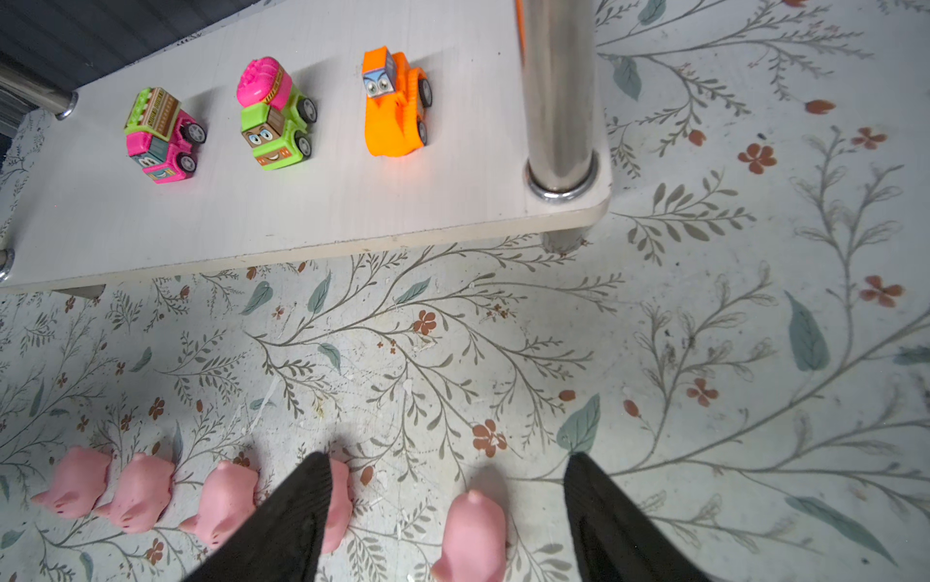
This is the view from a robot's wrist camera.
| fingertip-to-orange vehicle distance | 5.9 in |
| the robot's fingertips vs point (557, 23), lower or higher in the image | lower |
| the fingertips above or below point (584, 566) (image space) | above |
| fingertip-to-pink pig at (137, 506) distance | 10.4 in |
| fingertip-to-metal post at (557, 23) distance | 4.4 in |
